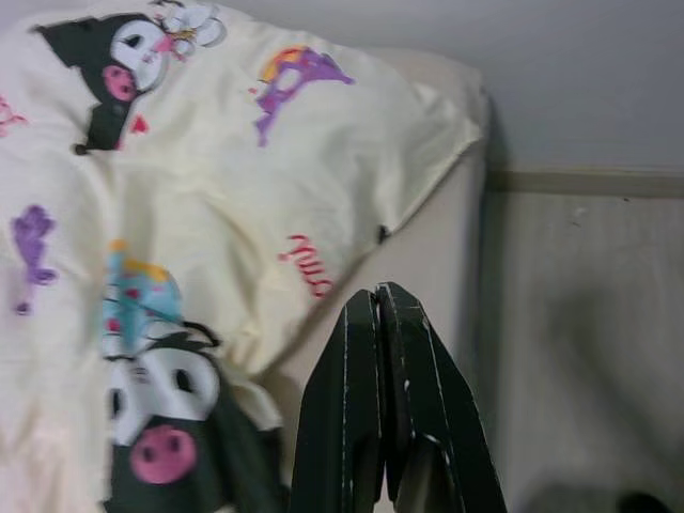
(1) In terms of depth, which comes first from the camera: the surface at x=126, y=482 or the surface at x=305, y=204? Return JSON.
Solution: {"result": "surface at x=126, y=482"}
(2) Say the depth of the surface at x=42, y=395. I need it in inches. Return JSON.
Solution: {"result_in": 15.4}
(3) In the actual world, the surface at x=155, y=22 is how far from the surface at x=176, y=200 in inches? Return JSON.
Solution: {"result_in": 9.6}
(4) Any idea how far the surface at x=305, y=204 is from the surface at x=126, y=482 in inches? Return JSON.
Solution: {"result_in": 10.4}
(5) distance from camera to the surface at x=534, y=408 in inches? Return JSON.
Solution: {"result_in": 32.0}
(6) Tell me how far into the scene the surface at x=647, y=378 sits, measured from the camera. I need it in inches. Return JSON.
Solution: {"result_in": 31.7}
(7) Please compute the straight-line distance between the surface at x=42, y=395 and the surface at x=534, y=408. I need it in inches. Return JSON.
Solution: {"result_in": 30.0}
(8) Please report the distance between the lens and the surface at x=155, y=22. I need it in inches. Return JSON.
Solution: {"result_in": 21.2}
